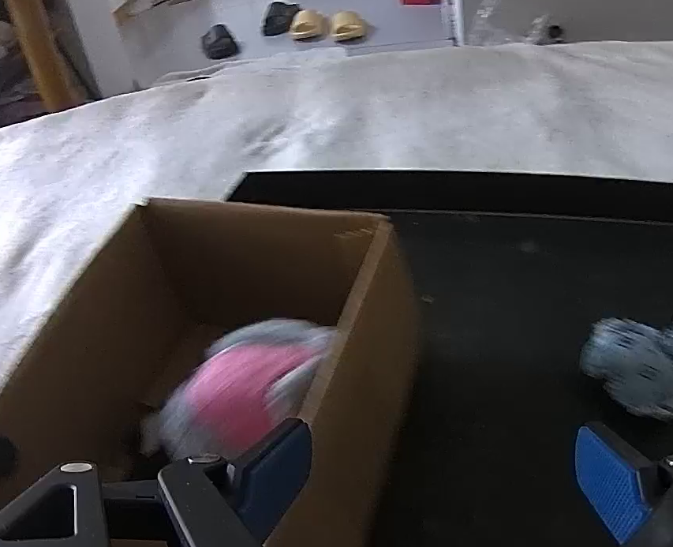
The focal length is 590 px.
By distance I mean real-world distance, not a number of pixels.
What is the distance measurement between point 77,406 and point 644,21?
62.75 inches

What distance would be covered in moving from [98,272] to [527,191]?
0.264 metres

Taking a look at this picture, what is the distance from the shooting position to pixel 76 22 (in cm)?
149.2

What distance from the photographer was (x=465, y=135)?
484 mm

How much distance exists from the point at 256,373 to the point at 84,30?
1691 mm

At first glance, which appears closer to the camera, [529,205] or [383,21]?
[529,205]

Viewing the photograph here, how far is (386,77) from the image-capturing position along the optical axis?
23.10 inches

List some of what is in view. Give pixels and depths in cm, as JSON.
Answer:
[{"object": "box", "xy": [379, 369], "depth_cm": 24.2}, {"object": "plush", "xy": [244, 392], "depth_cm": 22.3}, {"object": "blue-grey toy", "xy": [643, 372], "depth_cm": 25.3}]

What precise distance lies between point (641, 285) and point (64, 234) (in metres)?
0.483

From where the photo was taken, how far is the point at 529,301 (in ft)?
1.066

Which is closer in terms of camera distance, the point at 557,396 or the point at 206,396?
the point at 206,396

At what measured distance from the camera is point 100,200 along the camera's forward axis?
0.542 meters

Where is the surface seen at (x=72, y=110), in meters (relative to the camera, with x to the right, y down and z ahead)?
(-0.360, -0.215, 0.712)

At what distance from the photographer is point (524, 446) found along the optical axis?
0.262m

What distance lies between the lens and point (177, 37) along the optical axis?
2221 millimetres

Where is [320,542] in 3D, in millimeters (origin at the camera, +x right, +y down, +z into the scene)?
(-8, 94, 192)

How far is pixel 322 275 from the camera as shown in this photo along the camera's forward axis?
0.293 meters

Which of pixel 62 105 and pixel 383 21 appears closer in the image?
pixel 62 105
